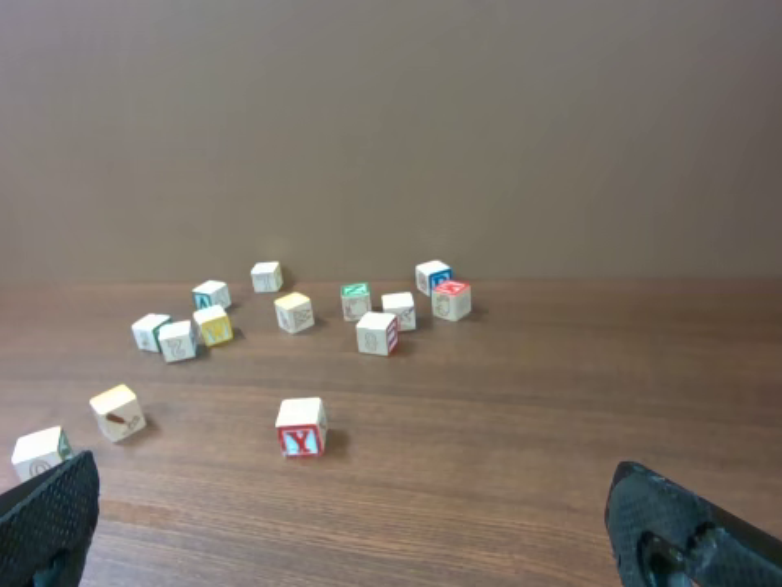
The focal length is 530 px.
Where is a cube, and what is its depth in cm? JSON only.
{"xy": [302, 429], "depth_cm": 37.6}
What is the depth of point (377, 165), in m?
0.598
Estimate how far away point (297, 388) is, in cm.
46.7
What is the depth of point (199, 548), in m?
0.322
